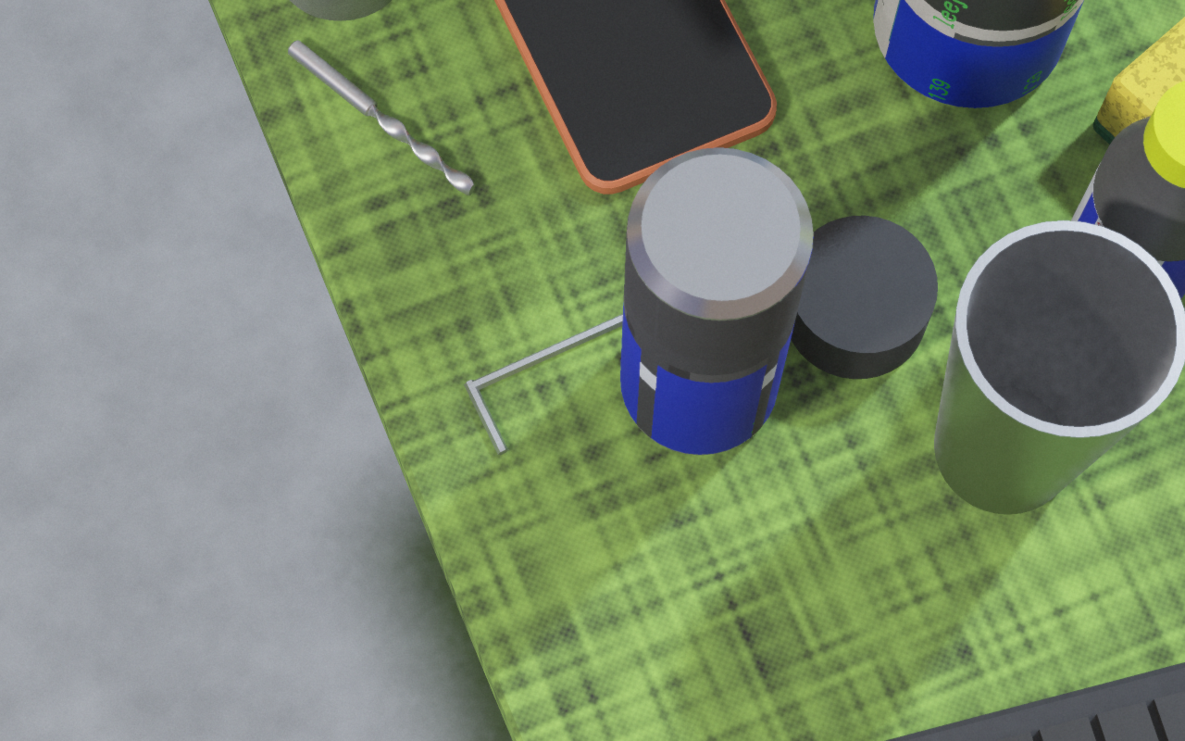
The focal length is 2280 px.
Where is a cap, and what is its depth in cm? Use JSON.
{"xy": [864, 297], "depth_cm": 75.4}
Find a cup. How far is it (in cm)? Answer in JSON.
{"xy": [1054, 360], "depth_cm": 74.1}
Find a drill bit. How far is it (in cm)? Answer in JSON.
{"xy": [372, 110], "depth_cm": 80.0}
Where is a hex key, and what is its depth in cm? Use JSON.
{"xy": [523, 365], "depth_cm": 77.0}
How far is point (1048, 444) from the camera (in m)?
0.66
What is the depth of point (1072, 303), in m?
0.71
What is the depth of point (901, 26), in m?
0.78
